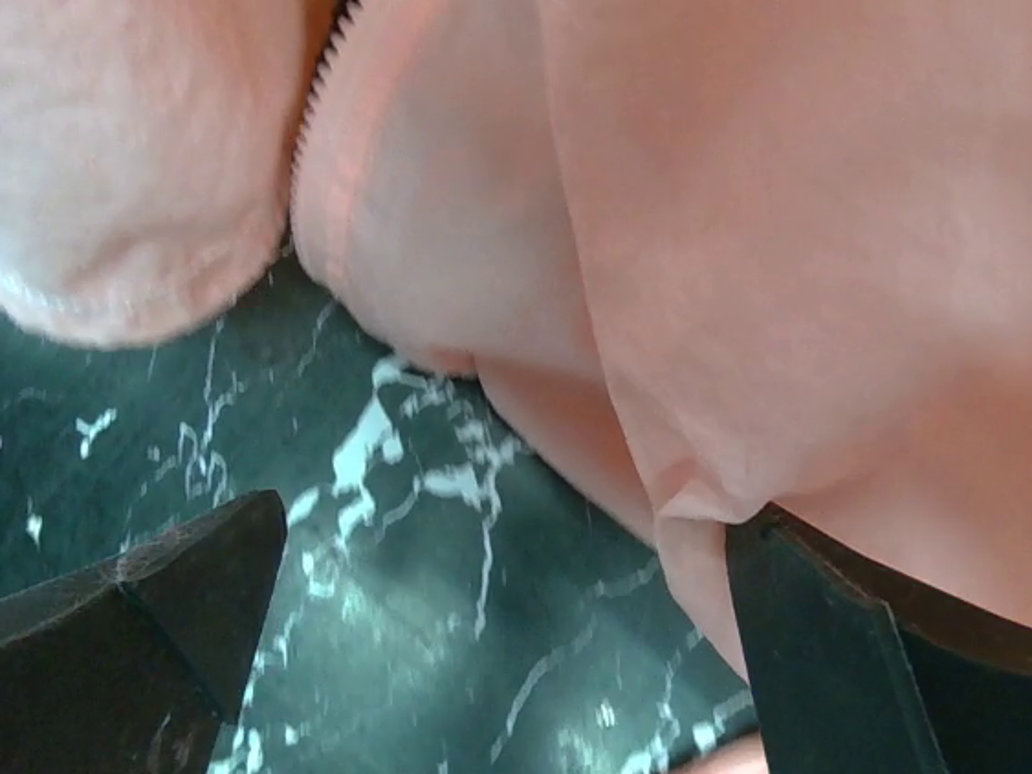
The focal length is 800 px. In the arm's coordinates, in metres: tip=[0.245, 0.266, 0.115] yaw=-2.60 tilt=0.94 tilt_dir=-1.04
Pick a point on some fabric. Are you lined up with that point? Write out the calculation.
Fabric: pixel (844, 241)
Going straight down, the gripper lands at: (506, 497)
Offset right in the picture ≈ 0.064 m
Offset up in the picture ≈ 0.049 m
Picture right, in the arm's axes = (cos(yaw), sin(yaw)) = (cos(-2.60), sin(-2.60)) = (-0.857, -0.516)
Picture up, in the arm's axes = (-sin(yaw), cos(yaw)) = (0.516, -0.857)
Move = offset right × picture right + offset up × picture up = 0.064 × (-0.857, -0.516) + 0.049 × (0.516, -0.857) = (-0.030, -0.075) m
Target = tip + move = (0.245, 0.266) + (-0.030, -0.075) = (0.215, 0.191) m
Length of the move = √((-0.030)² + (-0.075)²) = 0.081 m
Lined up (within 0.02 m)? 0.081 ≥ 0.02, so no
